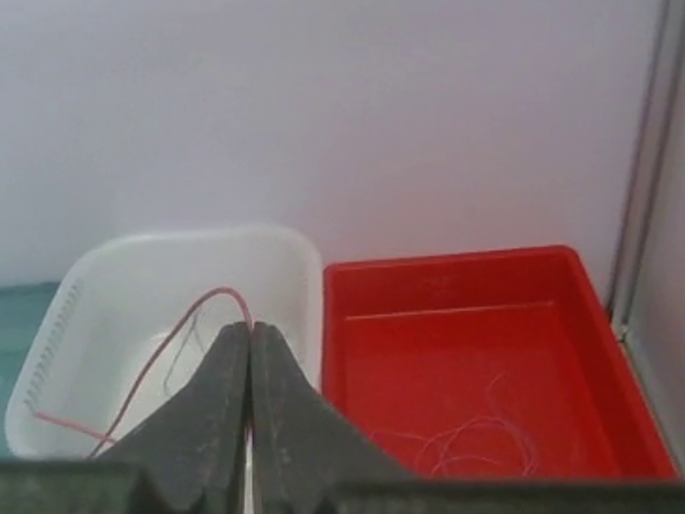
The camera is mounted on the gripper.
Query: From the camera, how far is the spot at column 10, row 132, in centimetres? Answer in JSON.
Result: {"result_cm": 78}
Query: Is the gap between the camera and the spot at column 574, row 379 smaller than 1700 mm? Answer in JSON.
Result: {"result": true}
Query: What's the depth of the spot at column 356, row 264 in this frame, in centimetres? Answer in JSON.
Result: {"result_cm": 91}
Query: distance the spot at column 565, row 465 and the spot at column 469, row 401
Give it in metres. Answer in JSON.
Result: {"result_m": 0.12}
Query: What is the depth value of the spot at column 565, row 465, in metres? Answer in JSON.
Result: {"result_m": 0.76}
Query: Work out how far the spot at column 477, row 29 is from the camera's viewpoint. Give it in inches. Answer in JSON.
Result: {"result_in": 29}
